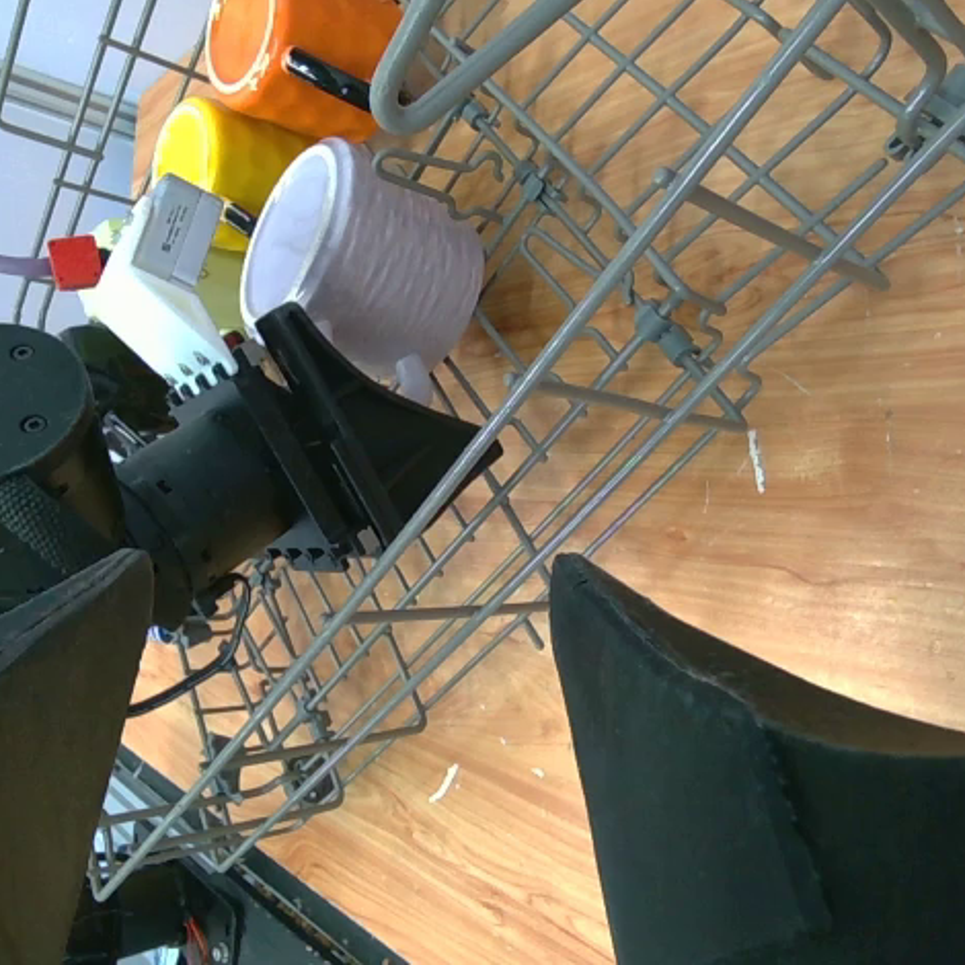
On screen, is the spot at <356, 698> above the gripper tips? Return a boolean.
False.
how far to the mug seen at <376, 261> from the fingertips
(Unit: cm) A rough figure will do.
23 cm.
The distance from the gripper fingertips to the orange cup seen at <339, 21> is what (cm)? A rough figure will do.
38 cm.
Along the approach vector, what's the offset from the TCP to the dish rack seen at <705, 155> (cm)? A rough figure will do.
8 cm.
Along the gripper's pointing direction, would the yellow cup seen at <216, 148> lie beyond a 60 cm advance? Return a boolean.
False
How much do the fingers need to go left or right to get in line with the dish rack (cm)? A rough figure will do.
Right: 8 cm.
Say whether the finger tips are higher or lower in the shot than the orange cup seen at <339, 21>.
Lower.
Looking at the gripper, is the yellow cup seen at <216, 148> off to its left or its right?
Left.
